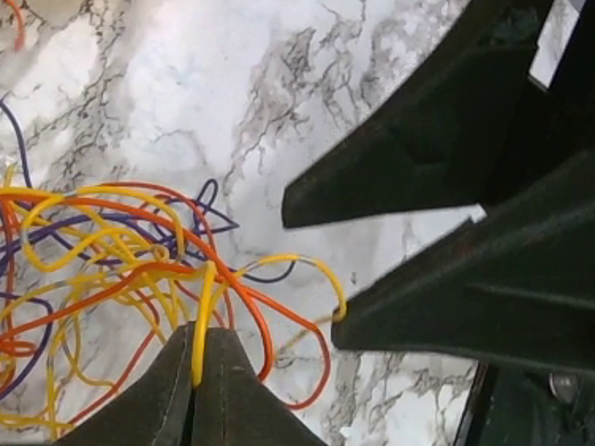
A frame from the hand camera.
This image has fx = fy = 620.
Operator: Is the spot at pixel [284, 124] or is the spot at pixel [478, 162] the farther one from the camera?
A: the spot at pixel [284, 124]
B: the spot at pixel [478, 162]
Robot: A
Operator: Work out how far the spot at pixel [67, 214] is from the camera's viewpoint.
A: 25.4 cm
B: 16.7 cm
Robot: A
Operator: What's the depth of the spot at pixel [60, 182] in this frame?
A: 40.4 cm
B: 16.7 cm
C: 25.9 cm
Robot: C
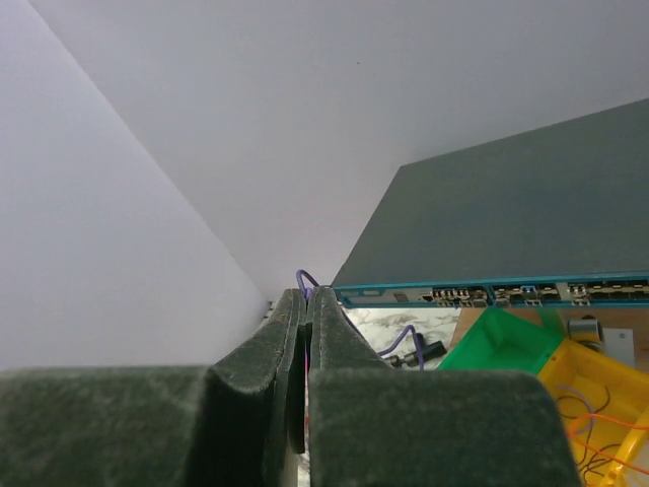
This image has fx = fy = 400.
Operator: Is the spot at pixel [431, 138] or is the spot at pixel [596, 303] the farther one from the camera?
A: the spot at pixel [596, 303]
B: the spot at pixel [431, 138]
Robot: B
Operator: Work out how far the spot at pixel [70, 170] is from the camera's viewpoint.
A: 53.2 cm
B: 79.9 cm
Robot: B
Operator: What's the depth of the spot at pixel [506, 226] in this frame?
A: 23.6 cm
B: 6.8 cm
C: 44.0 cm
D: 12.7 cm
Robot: C
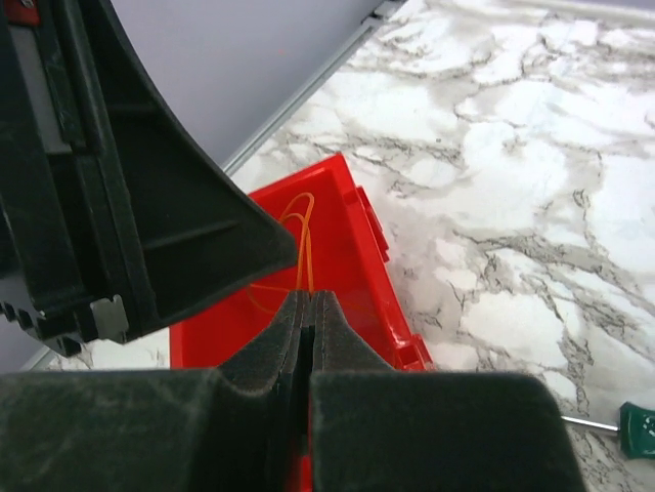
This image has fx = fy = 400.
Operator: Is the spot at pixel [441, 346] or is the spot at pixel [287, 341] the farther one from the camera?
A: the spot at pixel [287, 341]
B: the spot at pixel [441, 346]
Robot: B
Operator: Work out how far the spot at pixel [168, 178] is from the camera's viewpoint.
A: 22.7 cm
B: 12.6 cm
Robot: B
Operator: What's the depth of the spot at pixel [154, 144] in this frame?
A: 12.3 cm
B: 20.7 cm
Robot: A
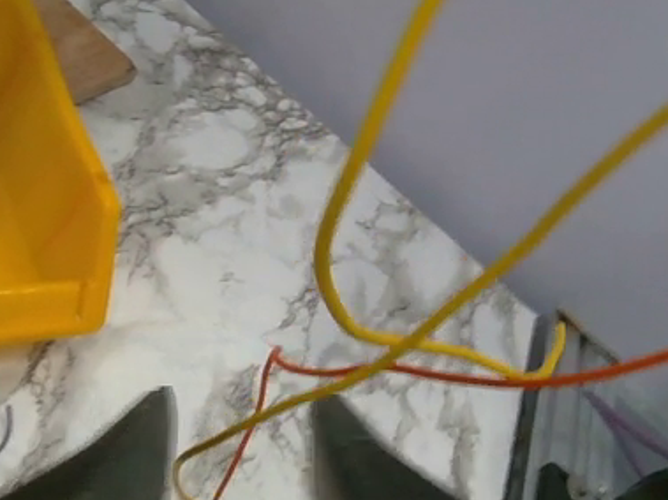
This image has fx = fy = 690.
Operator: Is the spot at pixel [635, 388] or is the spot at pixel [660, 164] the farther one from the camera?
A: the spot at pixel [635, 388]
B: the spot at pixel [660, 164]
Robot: A
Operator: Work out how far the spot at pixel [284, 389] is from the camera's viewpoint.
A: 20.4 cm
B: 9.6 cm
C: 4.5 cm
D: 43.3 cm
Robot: D
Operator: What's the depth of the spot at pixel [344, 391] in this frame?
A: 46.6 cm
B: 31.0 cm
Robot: A
